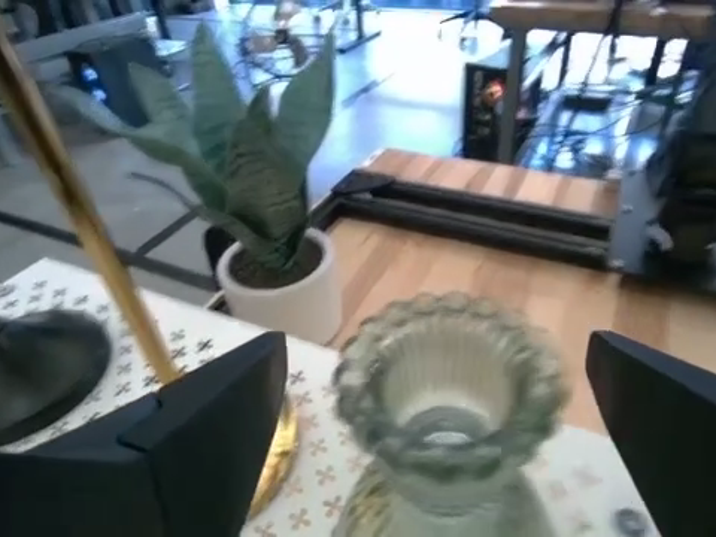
Operator: Looking at this frame, should the TCP go left to align with the black holder at x=27, y=366?
Robot: Yes
Operator: Looking at this frame, should the TCP go left to align with the gold holder at x=8, y=84?
Robot: Yes
Operator: Please estimate how far the black holder at x=27, y=366 lies ahead of the gripper tips along its pointing axis.
Robot: 67 millimeters
